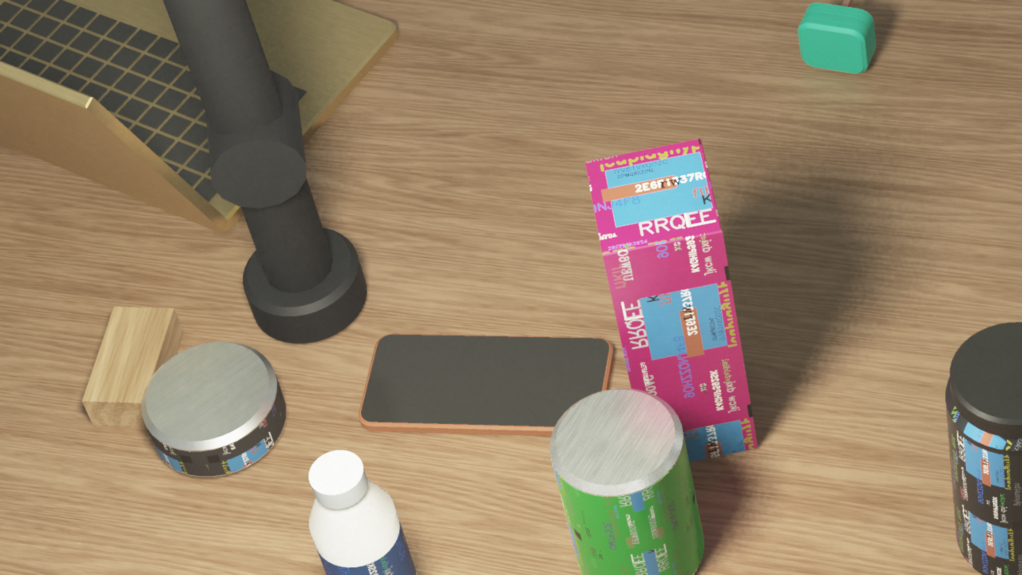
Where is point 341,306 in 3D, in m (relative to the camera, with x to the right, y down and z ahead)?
(-0.106, 0.012, 1.718)

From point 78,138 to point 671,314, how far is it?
0.44 meters

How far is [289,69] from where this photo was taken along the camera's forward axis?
1885 millimetres

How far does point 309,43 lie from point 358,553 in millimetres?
507

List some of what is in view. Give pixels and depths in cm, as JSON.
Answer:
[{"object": "box", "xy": [674, 291], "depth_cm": 150.9}, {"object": "phone", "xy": [481, 382], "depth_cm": 167.9}]

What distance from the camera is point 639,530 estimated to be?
1.51 meters

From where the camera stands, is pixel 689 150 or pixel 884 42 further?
pixel 884 42

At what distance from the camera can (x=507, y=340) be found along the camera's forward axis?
1697 mm

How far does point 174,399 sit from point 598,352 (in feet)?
0.85

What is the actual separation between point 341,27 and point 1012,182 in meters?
0.48

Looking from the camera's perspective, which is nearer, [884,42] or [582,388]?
[582,388]

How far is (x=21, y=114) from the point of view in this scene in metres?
1.76

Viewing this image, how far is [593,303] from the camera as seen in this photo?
5.630 ft

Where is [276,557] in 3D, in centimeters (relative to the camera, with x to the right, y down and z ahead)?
(-13.9, 16.0, 162.8)

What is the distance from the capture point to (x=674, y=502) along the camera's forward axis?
1.51 metres

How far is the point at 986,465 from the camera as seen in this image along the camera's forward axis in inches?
56.97

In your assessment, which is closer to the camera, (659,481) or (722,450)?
(659,481)

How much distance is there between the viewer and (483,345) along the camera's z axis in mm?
1698
